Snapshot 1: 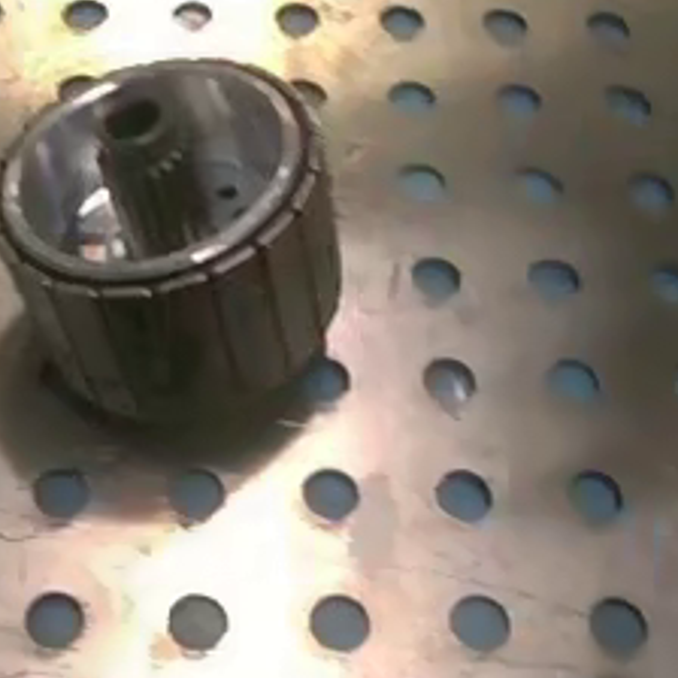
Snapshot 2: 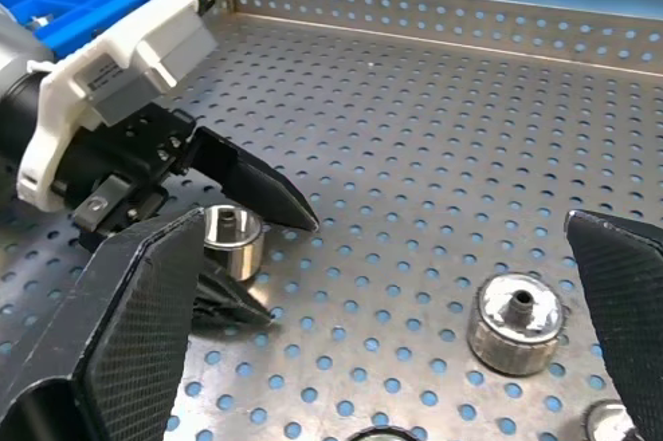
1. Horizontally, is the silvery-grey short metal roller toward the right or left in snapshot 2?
right
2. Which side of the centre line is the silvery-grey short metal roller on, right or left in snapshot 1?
left
